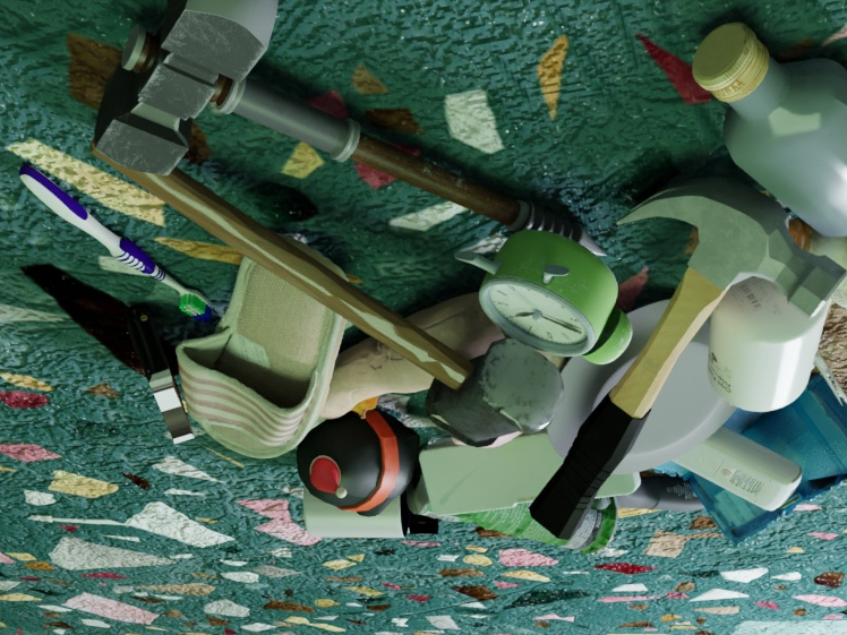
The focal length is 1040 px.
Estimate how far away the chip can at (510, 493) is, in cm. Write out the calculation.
Edges: (419, 461), (616, 507)
True size across the view ≈ 20.9 cm
Size in pixels = sqrt((616 - 419)^2 + (507 - 461)^2) = 202 px
Depth = focal length * true size / size in pixels = 1040 * 20.9 / 202 = 107.6 cm
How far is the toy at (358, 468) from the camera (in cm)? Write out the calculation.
Edges: (296, 454), (419, 454)
True size across the view ≈ 11.0 cm
Size in pixels = 419 - 296 = 123 px
Depth = focal length * true size / size in pixels = 1040 * 11.0 / 123 = 93.0 cm
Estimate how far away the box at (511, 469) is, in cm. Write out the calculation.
Edges: (410, 504), (639, 476)
True size across the view ≈ 21.0 cm
Size in pixels = sqrt((639 - 410)^2 + (504 - 476)^2) = 231 px
Depth = focal length * true size / size in pixels = 1040 * 21.0 / 231 = 94.5 cm
